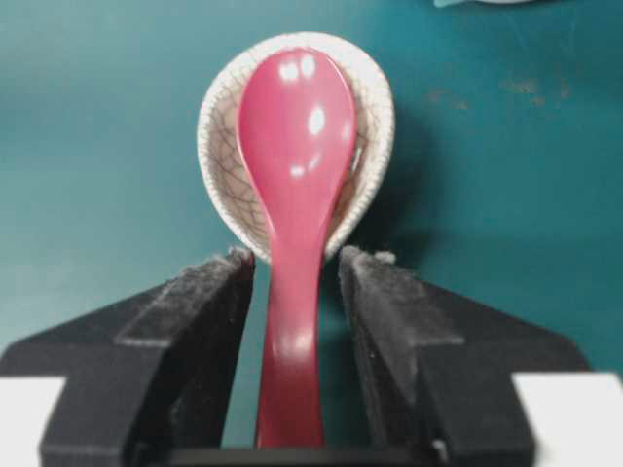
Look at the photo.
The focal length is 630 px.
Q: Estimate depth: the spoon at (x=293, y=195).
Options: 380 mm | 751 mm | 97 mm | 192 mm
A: 192 mm
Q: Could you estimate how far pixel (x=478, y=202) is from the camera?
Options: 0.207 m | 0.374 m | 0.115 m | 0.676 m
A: 0.207 m
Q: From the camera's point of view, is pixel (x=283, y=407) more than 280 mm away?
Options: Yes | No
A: No
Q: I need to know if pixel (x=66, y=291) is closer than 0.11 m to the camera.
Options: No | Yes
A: No
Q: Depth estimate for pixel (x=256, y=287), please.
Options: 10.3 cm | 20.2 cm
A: 20.2 cm
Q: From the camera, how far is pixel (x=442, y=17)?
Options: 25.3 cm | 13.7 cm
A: 25.3 cm
